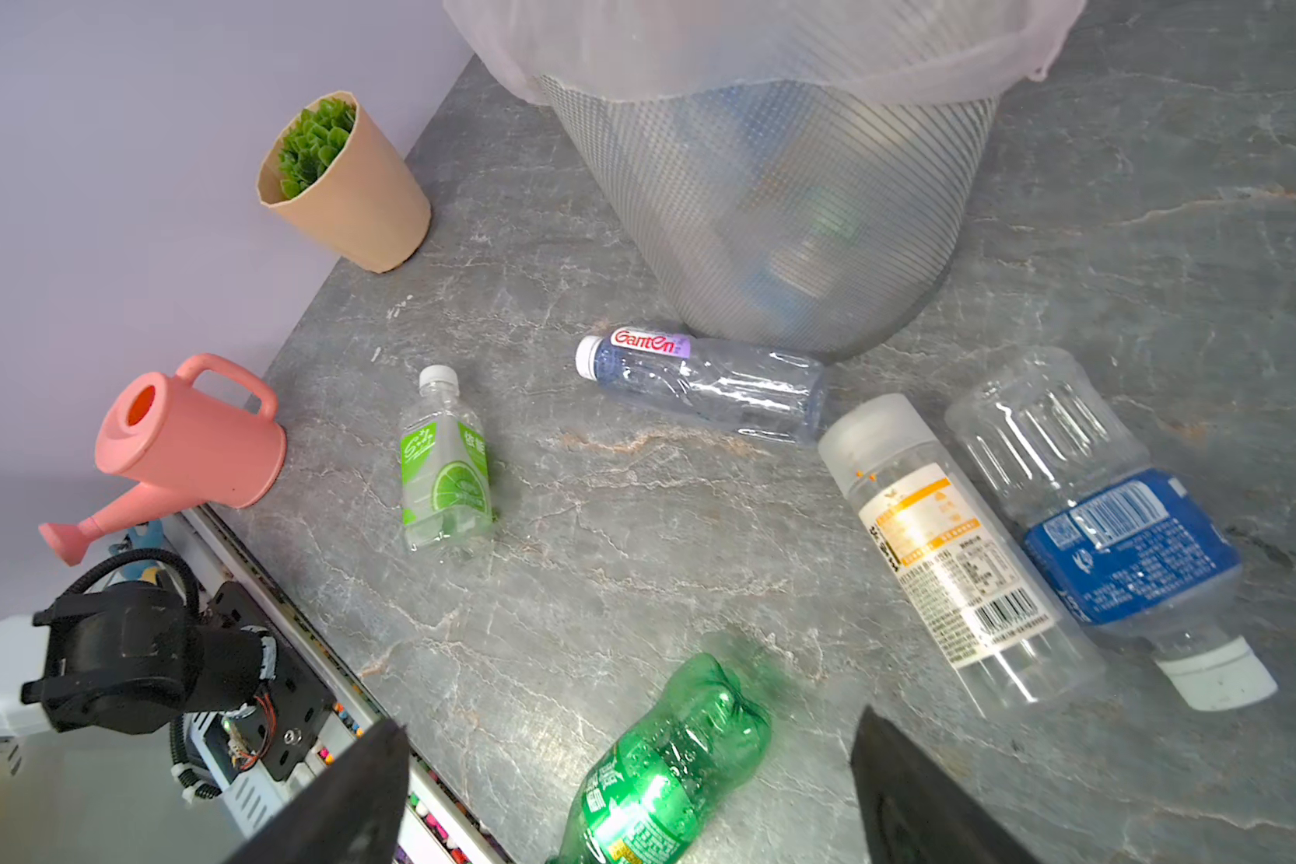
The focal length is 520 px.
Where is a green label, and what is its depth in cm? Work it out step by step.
Location: (639, 847)
Edges: (596, 843), (647, 805)
Apparent size = sqrt((647 - 596)^2 + (843 - 805)^2) = 64 px
Actual size: about 3.3 cm
Distance from the camera = focal length * actual size / apparent size = 520 * 3.3 / 64 = 26.8 cm
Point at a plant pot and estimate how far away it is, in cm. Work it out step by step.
Location: (365, 208)
Edges: (300, 229), (395, 150)
Apparent size = sqrt((395 - 300)^2 + (229 - 150)^2) = 124 px
Actual size: about 12.3 cm
Distance from the camera = focal length * actual size / apparent size = 520 * 12.3 / 124 = 51.6 cm
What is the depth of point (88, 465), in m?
0.572
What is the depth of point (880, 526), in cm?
28.0
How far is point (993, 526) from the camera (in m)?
0.257
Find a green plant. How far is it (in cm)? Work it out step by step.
Location: (318, 134)
Edges: (281, 190), (341, 100)
Apparent size = sqrt((341 - 281)^2 + (190 - 100)^2) = 108 px
Actual size: about 10.5 cm
Distance from the camera = focal length * actual size / apparent size = 520 * 10.5 / 108 = 50.6 cm
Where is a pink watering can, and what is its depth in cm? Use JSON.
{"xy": [198, 452], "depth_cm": 50.2}
